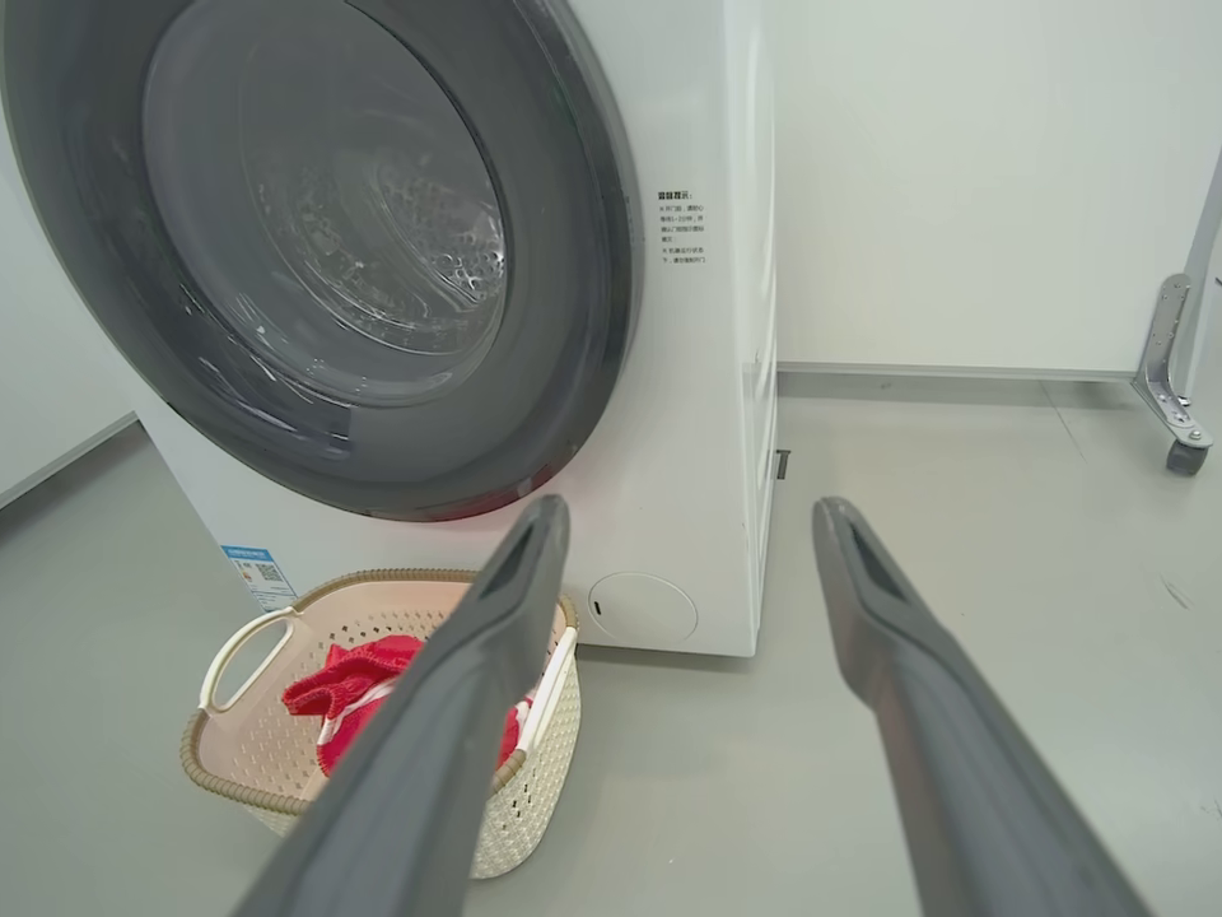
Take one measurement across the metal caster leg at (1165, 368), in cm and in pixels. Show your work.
Real span ≈ 23.5 cm
Edges: (1157, 305), (1181, 474)
Span in the image = √((1181 − 1157)² + (474 − 305)²) = 171 px
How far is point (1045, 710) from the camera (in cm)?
55.2
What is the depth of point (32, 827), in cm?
54.3
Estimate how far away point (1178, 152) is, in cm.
73.3
